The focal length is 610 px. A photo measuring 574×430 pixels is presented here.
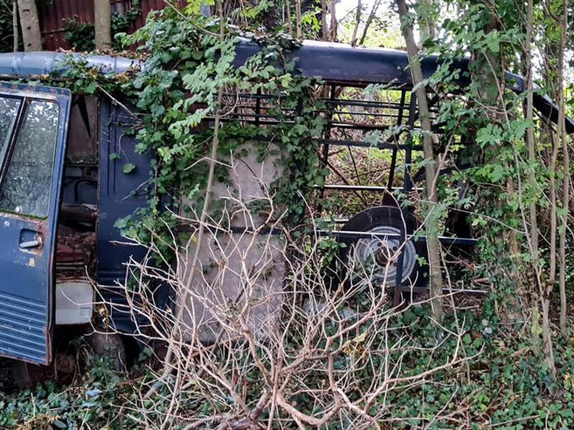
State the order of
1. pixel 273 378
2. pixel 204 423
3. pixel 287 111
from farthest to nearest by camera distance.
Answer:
pixel 287 111, pixel 204 423, pixel 273 378

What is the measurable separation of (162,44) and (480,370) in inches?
125

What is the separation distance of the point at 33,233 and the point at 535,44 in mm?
3601

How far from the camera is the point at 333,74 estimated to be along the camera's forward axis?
175 inches

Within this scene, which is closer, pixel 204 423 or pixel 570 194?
pixel 204 423

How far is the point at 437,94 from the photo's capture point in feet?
15.1

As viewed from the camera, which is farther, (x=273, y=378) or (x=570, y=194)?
(x=570, y=194)

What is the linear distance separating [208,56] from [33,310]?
6.65ft

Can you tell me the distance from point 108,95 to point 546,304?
3.30 m

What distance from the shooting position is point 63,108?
3.94m

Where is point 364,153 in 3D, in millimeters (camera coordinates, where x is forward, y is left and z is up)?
(8269, -1035, 819)

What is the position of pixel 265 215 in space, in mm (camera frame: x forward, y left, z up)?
(4529, 164, -6)

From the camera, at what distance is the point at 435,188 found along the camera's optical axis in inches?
178

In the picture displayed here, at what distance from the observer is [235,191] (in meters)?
4.50

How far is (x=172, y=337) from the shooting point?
3.32m

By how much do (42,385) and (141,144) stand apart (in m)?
1.88

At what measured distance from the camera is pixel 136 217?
168 inches

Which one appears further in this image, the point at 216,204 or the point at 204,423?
the point at 216,204

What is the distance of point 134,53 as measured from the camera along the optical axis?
468 cm

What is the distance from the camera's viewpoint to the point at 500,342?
4.47m

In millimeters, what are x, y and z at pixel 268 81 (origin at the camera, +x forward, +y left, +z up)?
(4382, 134, 957)

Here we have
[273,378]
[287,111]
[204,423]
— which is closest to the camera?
[273,378]

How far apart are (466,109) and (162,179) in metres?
2.19
